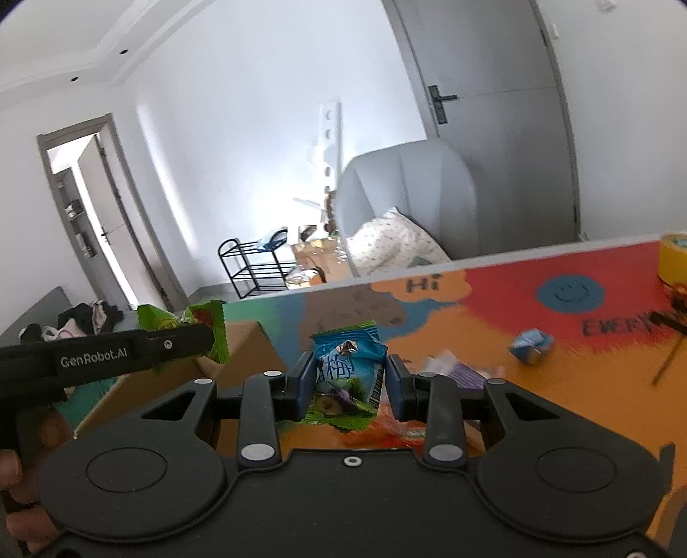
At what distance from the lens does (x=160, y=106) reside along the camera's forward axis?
204.7 centimetres

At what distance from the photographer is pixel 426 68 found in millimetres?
1503

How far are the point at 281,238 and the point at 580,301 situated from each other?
1911mm

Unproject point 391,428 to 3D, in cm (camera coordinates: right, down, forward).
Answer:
(3.2, 12.2, 24.8)

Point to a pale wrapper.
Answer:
(455, 369)

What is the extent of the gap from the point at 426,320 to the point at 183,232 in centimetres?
284.9

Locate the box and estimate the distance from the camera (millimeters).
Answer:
[241, 347], 281 millimeters

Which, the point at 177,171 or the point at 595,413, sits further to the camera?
the point at 177,171

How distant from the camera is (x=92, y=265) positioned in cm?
298.5

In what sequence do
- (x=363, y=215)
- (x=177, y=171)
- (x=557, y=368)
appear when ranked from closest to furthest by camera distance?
(x=557, y=368) → (x=363, y=215) → (x=177, y=171)

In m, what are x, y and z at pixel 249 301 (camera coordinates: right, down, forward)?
(-0.215, 0.041, 0.642)

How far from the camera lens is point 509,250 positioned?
6.309 feet

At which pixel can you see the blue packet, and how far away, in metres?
[345, 369], 0.125 metres

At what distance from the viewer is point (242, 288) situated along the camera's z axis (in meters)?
2.659

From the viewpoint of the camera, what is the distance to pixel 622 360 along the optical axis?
0.749 feet

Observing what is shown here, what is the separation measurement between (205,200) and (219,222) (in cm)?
22.2

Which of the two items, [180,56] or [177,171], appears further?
[177,171]

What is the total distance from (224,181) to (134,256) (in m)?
1.346

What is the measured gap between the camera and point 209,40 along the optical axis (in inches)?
66.12

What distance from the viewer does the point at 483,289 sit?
0.426 m
